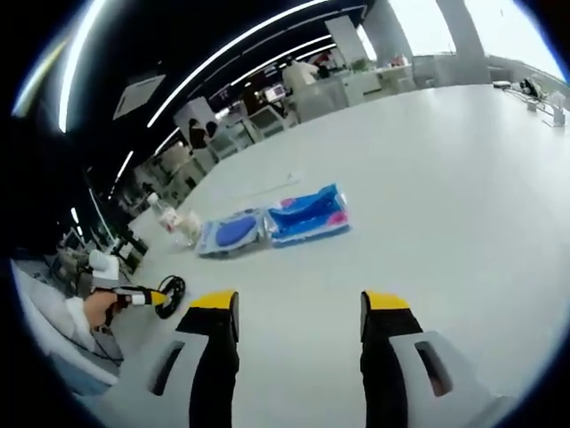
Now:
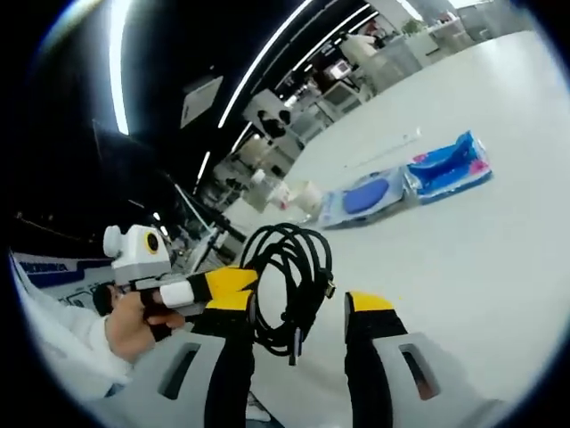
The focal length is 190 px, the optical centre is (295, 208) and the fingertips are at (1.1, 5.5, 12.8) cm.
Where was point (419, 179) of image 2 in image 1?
[277, 224]
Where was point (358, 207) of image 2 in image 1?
[225, 241]
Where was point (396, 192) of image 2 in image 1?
[256, 232]
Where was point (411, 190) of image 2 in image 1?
[266, 233]
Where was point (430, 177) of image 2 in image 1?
[289, 223]
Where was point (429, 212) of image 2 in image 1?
[278, 256]
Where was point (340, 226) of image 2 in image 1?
[209, 256]
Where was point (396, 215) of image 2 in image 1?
[253, 254]
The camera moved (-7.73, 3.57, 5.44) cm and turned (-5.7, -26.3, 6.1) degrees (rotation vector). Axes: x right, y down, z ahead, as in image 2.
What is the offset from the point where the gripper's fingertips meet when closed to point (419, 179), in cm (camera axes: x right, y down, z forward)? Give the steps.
Same point in image 1: (277, 224)
Lens distortion: too large to triangulate
Depth ≈ 24.5 cm
Right of the camera ≈ 19.3 cm
Down from the camera ≈ -4.5 cm
From the fingertips = (right, down, depth) - fingertips = (19.3, -4.5, 24.5) - (1.1, 5.5, 12.8) = (18.2, -10.0, 11.7) cm
Between the fingers? no
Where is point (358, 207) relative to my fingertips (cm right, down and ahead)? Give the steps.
Same point in image 1: (225, 241)
Lens distortion: too large to triangulate
Depth ≈ 33.8 cm
Right of the camera ≈ 11.7 cm
Down from the camera ≈ -0.2 cm
From the fingertips = (right, down, depth) - fingertips = (11.7, -0.2, 33.8) - (1.1, 5.5, 12.8) = (10.6, -5.7, 21.0) cm
Between the fingers? no
